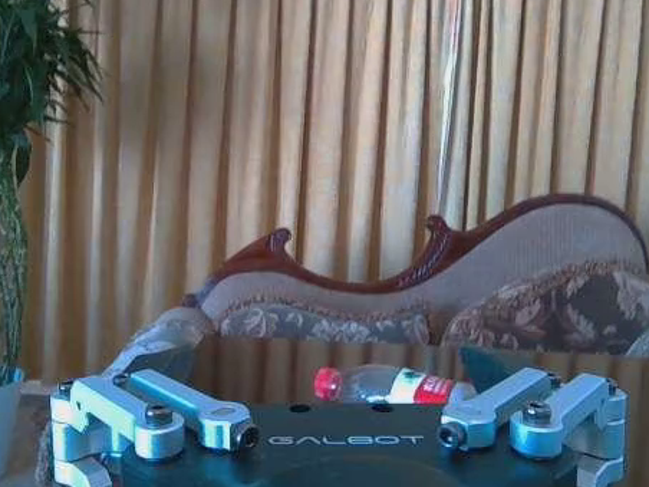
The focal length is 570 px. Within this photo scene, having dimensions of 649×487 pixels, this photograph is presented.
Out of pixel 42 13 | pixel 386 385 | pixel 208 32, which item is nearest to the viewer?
pixel 386 385

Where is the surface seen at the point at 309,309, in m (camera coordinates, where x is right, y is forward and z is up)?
(-0.051, 1.867, -0.216)

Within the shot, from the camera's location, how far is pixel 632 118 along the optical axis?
8.731 ft

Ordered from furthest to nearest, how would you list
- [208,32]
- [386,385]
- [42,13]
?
[208,32] → [42,13] → [386,385]

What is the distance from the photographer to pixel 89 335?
100.96 inches

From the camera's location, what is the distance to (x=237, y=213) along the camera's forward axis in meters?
2.588

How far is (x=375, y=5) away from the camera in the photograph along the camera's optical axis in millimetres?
2522

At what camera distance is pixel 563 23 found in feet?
8.593

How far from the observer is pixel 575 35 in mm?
2627

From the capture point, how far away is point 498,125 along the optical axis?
2638 mm

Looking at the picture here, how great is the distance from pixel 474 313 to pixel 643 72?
64.44 inches

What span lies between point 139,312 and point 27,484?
906 mm

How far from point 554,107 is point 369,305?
141.4 cm

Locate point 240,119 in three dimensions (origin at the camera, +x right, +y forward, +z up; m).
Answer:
(-0.382, 2.541, 0.562)

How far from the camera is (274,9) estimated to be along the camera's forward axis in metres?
2.499

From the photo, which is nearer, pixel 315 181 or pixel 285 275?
pixel 285 275

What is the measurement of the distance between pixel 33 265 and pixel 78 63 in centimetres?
102.2

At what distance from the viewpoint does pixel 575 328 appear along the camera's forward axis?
183.3cm

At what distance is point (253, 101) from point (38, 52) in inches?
38.66

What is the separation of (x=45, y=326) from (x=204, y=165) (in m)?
1.036

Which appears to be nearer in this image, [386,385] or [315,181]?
[386,385]

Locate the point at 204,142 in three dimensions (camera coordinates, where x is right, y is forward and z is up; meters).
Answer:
(-0.547, 2.543, 0.459)
